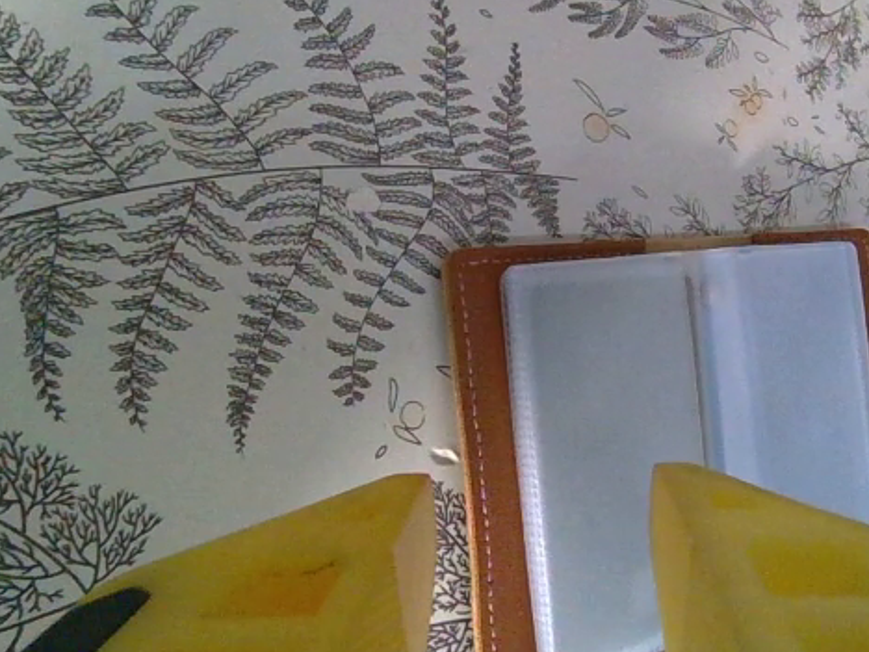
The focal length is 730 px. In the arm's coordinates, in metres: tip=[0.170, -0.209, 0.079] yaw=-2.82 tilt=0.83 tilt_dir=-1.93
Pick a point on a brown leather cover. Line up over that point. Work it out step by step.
Brown leather cover: at (505, 636)
Spot straight below the gripper: (358, 452)
Error right in the picture ≈ 0.032 m
Error up in the picture ≈ -0.040 m
Picture right, in the arm's axes = (cos(yaw), sin(yaw)) = (cos(-2.82), sin(-2.82)) = (-0.949, -0.316)
Picture up, in the arm's axes = (-sin(yaw), cos(yaw)) = (0.316, -0.949)
Move = error right × picture right + error up × picture up = 0.032 × (-0.949, -0.316) + (-0.040) × (0.316, -0.949) = (-0.043, 0.028) m
New position = tip + move = (0.170, -0.209) + (-0.043, 0.028) = (0.127, -0.181) m
Length of the move = √((-0.043)² + 0.028²) = 0.051 m
Already lined up (within 0.02 m)? 0.051 ≥ 0.02, so no
